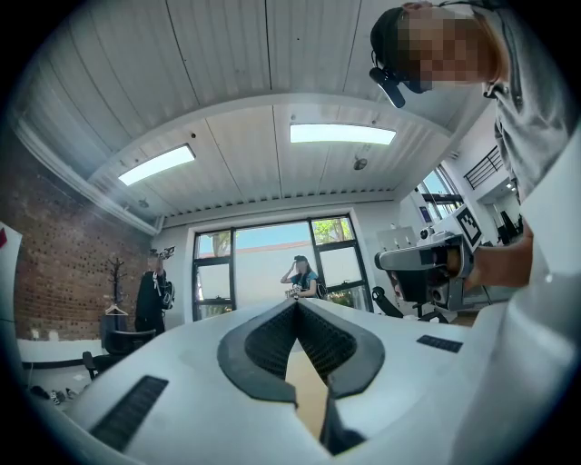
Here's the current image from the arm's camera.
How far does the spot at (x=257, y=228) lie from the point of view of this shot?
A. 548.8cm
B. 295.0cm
B
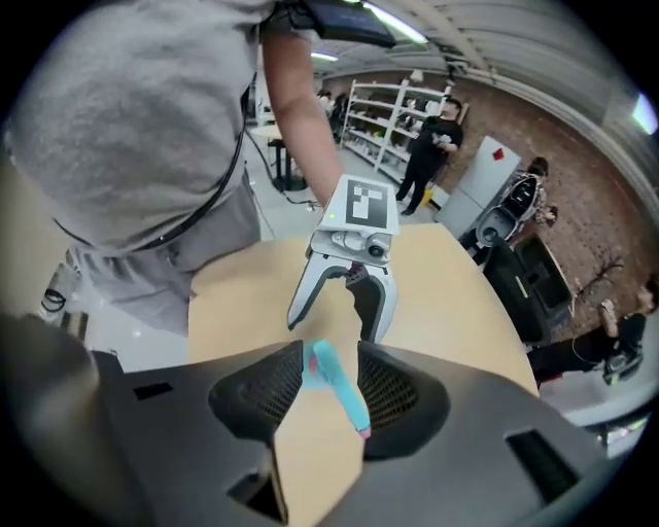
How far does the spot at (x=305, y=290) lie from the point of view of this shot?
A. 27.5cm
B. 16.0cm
B
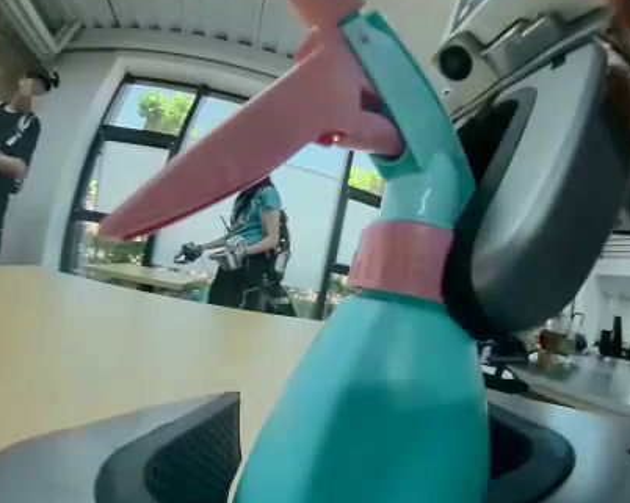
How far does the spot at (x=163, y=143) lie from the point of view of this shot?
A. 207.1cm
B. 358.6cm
A
